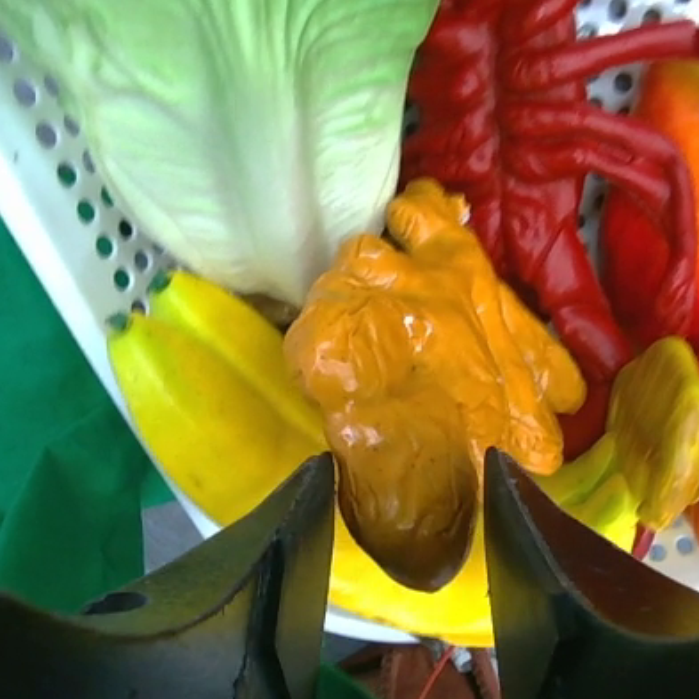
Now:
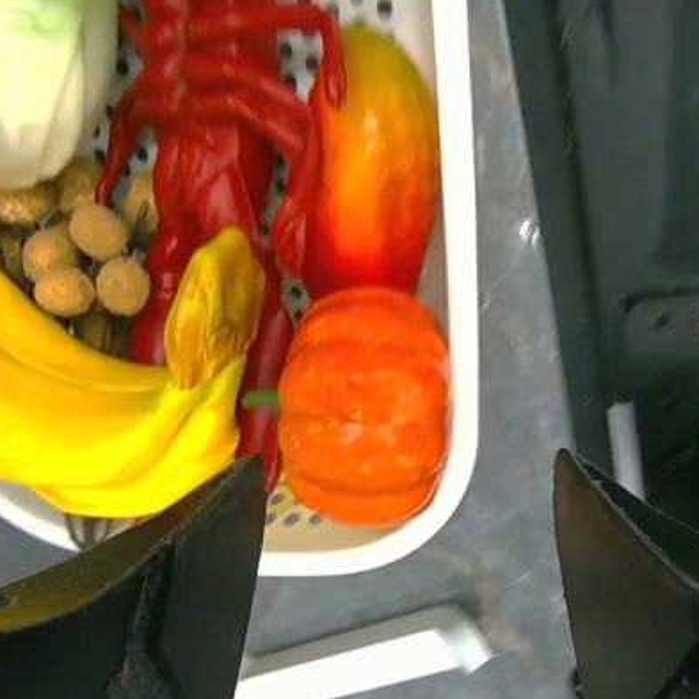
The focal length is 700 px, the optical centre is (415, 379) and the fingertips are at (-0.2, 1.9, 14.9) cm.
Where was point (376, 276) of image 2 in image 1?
out of view
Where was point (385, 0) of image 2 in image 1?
out of view
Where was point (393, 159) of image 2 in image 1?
out of view
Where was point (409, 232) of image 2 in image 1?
out of view
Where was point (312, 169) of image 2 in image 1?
[688, 217]
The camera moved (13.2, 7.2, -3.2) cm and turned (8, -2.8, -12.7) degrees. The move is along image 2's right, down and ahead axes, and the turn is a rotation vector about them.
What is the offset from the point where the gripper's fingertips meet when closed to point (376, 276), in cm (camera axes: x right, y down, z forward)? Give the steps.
Match in image 1: out of view, so can't triangulate
Depth by eye: about 26.0 cm
Right of the camera = (x - centre x) * depth / focal length = (376 - 415) * 26.0 / 700 = -1.4 cm
Down from the camera = (y - centre y) * depth / focal length = (276 - 379) * 26.0 / 700 = -3.8 cm
Offset = (right, down, depth) - fingertips = (-1.4, -3.8, 26.0) - (-0.2, 1.9, 14.9) = (-1.2, -5.7, 11.1) cm
Between the fingers? no
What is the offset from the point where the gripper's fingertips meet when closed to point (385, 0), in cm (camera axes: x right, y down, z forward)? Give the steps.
Match in image 1: out of view, so can't triangulate
Depth by eye: about 26.4 cm
Right of the camera = (x - centre x) * depth / focal length = (385 - 415) * 26.4 / 700 = -1.1 cm
Down from the camera = (y - centre y) * depth / focal length = (0 - 379) * 26.4 / 700 = -14.3 cm
Offset = (right, down, depth) - fingertips = (-1.1, -14.3, 26.4) - (-0.2, 1.9, 14.9) = (-0.9, -16.2, 11.5) cm
Between the fingers? no
